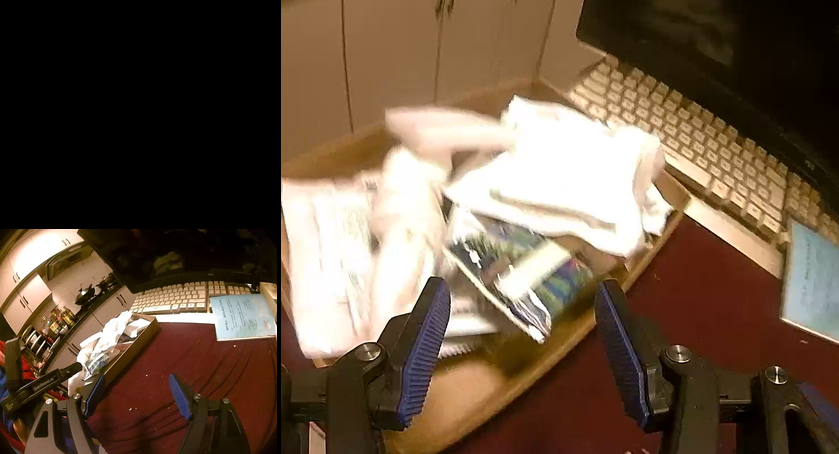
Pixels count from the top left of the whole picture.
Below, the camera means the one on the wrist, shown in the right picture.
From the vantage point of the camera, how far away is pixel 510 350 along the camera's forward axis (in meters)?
0.189

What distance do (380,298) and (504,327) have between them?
0.214ft

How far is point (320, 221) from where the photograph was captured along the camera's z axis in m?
0.177

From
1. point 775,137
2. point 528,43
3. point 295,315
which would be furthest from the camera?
point 528,43

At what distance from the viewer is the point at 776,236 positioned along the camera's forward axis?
0.323 m

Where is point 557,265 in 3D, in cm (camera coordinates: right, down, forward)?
(-0.1, 2.0, 18.9)

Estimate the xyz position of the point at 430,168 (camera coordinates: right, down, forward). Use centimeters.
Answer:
(-8.0, -3.6, 20.5)

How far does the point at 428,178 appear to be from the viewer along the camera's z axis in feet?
0.648

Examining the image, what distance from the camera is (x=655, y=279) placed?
0.269 metres

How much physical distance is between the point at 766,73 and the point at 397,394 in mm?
423

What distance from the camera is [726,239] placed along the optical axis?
0.322m

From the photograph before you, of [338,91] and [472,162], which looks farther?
[338,91]

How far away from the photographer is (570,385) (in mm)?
196

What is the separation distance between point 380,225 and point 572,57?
1.577m

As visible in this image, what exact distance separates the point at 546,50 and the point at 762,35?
146.9cm

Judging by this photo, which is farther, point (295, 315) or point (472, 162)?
point (472, 162)

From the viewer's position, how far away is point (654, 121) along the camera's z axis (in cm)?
35.4
